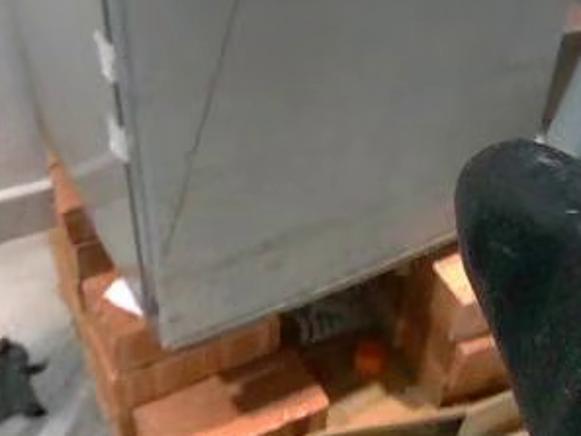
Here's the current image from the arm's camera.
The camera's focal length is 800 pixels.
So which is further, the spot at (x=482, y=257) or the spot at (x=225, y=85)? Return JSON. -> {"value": "spot at (x=225, y=85)"}
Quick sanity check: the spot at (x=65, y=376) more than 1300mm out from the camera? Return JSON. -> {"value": false}
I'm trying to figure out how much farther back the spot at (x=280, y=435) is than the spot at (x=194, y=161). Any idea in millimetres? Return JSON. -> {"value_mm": 261}
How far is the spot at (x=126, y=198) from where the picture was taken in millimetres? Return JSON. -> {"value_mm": 720}
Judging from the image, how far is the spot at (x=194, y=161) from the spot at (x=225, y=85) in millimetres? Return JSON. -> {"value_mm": 73}
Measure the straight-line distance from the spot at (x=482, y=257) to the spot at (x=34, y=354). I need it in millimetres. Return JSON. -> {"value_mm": 1031}
